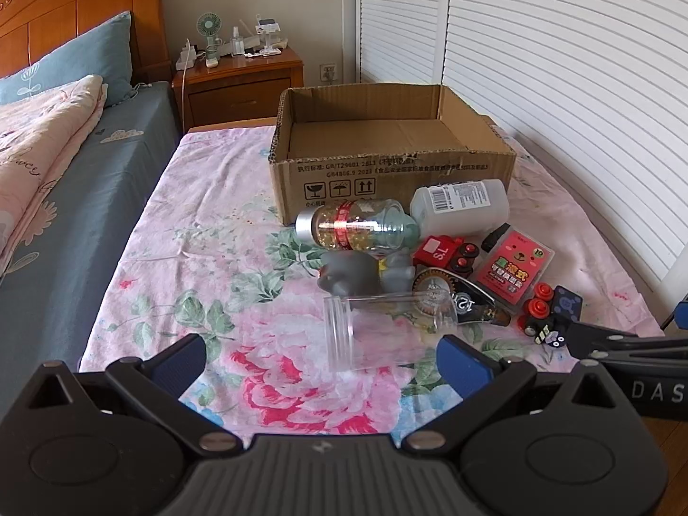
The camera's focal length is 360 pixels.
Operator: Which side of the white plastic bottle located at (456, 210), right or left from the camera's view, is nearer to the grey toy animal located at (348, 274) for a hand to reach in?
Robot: left
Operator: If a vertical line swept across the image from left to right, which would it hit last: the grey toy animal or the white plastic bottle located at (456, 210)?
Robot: the white plastic bottle
